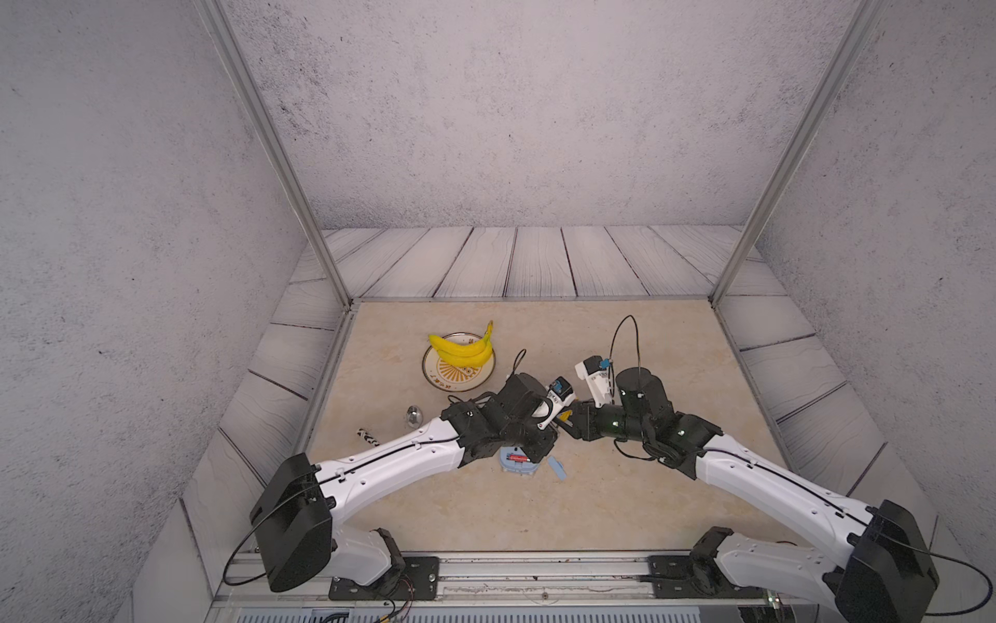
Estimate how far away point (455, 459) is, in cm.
52.8
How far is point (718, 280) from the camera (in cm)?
121.4
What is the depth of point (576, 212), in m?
1.05
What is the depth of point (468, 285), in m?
1.24
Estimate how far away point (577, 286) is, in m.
1.24
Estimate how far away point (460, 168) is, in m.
0.96
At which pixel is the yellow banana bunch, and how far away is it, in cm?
(470, 354), 104.1 cm
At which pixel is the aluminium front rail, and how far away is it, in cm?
(624, 582), 75.0 cm
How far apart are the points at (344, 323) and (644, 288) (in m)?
0.95
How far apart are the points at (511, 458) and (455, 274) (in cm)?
58.7
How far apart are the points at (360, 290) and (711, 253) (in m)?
1.08
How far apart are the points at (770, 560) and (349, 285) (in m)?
1.20
